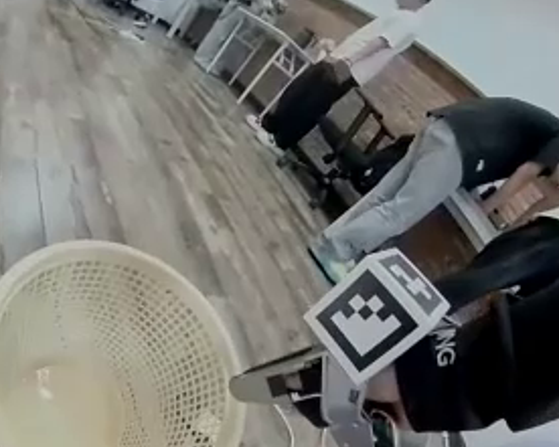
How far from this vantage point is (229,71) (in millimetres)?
3635

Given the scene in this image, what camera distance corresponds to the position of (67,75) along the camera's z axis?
110.2cm

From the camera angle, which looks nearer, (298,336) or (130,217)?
(130,217)

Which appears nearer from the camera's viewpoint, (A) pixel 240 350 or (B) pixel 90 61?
(A) pixel 240 350

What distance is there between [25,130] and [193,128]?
39.64 inches

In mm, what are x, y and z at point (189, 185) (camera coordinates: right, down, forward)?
(-320, -152, 1134)

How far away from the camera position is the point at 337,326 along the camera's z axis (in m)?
0.223

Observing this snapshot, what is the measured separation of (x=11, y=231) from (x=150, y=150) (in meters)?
0.722

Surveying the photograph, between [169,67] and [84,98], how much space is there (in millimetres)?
1520

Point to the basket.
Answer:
(100, 350)

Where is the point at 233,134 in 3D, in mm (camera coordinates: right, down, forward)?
(-275, -595, 2111)

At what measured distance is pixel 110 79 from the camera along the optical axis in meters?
1.366

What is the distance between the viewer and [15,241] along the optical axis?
1.436 feet

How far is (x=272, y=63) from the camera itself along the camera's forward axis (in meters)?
2.934

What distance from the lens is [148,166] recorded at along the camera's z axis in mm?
1012

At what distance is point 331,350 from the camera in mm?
220

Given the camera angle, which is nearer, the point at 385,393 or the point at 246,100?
the point at 385,393

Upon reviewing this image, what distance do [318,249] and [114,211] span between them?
1.165 metres
